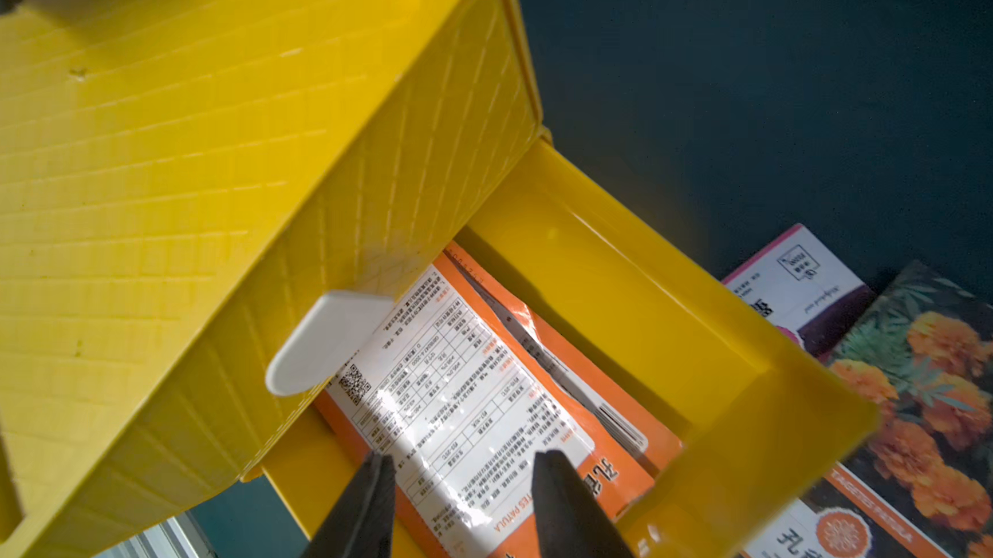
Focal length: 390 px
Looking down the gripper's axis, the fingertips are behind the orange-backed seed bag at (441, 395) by 3.6 inches.
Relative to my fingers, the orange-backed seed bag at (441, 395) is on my left.
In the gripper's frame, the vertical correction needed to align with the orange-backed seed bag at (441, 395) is 2.4 inches down.
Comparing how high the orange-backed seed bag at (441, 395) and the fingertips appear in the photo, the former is higher.
